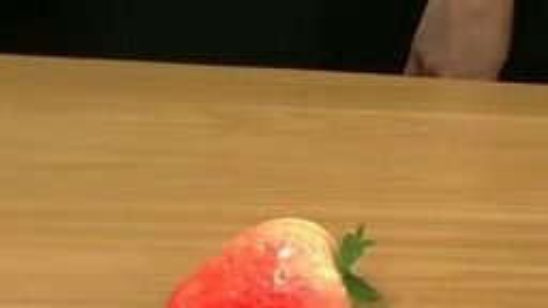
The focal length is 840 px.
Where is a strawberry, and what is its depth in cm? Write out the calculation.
Location: (266, 302)
Endpoints: (174, 291), (375, 291)
Apparent size = 375 - 174 = 201 px
Real size ≈ 8.0 cm
Depth = focal length * real size / apparent size = 840 * 8.0 / 201 = 33.4 cm
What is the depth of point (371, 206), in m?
0.45
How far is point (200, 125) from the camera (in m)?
0.53
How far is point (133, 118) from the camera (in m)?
0.53
